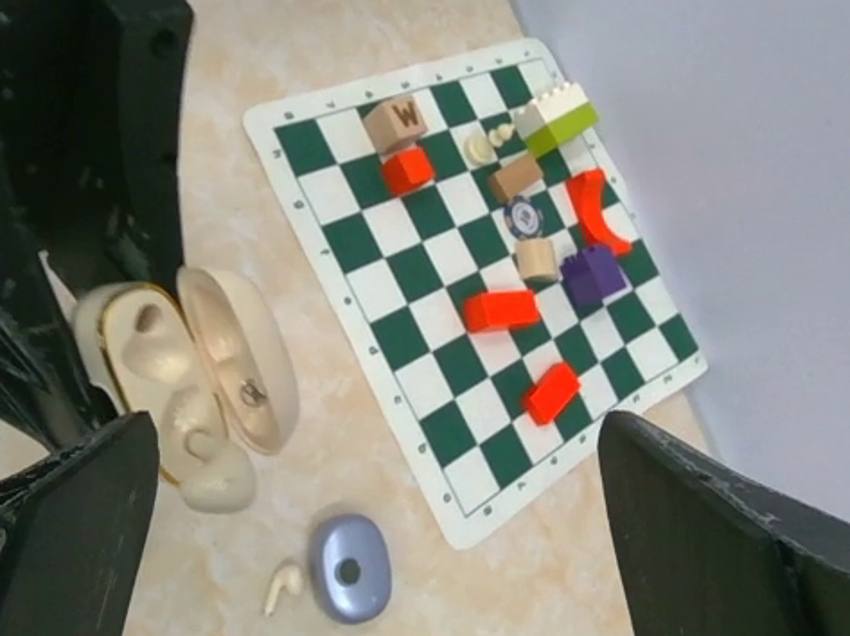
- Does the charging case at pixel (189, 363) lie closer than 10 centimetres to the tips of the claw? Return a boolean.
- True
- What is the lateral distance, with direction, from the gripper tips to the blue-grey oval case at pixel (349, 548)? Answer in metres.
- 0.025 metres left, roughly.
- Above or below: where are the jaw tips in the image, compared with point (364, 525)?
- In the image, the jaw tips are above point (364, 525).
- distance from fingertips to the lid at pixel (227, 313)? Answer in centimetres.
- Roughly 5.9 centimetres.
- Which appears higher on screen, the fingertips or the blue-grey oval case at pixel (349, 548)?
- In the picture, the fingertips appear higher than the blue-grey oval case at pixel (349, 548).
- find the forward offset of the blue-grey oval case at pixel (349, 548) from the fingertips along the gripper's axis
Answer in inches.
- Roughly 4.4 inches.
